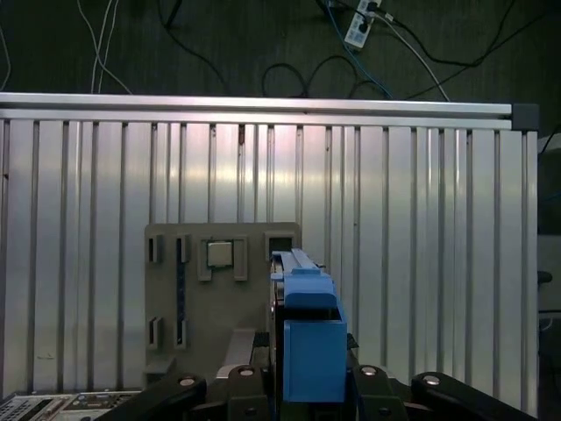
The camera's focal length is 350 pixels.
point (313, 274) vs point (523, 89) nearer: point (313, 274)
the blue-railed disk at (311, 351) vs point (25, 155) nearer: the blue-railed disk at (311, 351)
point (339, 290) vs point (279, 82) nearer: point (339, 290)
point (81, 127) observed depth: 47.3 centimeters
point (307, 130) depth (from camera): 48.1 centimeters
real distance point (313, 274) to the blue-railed disk at (311, 351): 3.1 centimeters
